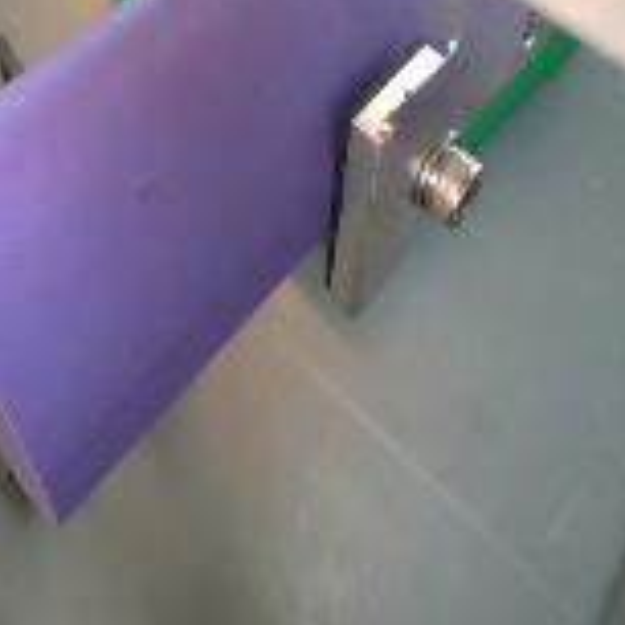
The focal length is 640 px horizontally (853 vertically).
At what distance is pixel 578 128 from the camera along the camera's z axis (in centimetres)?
41.0

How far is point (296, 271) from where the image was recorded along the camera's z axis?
1.124 feet

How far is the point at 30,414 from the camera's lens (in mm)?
87

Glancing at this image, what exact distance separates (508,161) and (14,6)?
33.4 centimetres

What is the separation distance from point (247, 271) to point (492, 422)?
229 mm

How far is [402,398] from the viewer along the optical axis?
315 millimetres

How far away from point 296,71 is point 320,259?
0.769ft

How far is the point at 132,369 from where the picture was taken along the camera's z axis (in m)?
0.097

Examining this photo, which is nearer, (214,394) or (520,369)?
(214,394)

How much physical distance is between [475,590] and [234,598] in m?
0.102

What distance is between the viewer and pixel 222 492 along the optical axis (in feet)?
0.933

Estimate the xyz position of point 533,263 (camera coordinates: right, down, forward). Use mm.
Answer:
(118, -20, 360)

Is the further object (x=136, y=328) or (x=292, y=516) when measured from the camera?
(x=292, y=516)

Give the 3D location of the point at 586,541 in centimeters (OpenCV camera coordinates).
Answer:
(11.9, 7.5, 29.4)

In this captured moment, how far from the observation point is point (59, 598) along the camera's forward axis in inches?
10.09

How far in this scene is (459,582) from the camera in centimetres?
27.9

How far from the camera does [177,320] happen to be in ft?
0.333

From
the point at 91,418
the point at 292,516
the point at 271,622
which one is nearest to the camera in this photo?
the point at 91,418

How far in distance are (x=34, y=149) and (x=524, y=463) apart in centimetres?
26.5

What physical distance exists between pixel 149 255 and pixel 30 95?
0.028 m

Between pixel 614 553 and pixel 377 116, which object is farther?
pixel 614 553

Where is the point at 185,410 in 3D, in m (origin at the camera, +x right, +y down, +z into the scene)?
(-0.061, 0.035, 0.300)

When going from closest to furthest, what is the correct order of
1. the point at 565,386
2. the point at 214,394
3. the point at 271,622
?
the point at 271,622 < the point at 214,394 < the point at 565,386
